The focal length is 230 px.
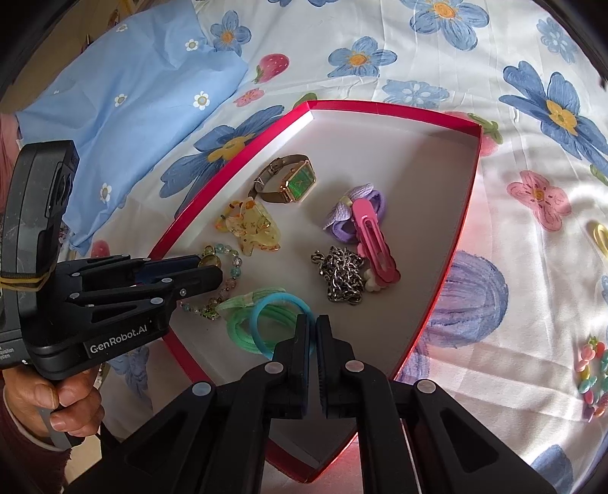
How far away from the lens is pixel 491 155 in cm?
18.4

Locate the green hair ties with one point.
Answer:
[243, 334]

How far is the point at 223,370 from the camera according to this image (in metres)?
0.132

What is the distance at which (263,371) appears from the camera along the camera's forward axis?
7.6cm

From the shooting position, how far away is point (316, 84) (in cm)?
36.9

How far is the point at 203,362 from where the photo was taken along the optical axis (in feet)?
0.448

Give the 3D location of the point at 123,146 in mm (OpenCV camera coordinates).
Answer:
(-425, -262, 365)

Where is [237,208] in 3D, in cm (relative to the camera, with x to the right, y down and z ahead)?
(-6.6, -4.9, 20.8)

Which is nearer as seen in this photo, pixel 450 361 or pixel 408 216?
pixel 450 361

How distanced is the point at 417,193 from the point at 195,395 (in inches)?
7.25

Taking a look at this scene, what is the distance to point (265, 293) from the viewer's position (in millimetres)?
132

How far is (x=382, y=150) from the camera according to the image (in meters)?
0.198

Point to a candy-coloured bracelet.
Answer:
[593,372]

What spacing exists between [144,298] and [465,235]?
20.4 centimetres

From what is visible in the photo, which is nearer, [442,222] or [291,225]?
[442,222]

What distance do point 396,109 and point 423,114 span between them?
0.098 ft

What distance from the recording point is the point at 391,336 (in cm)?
11.5

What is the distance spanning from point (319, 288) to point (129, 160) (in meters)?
0.527

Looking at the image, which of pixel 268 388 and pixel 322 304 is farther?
pixel 322 304
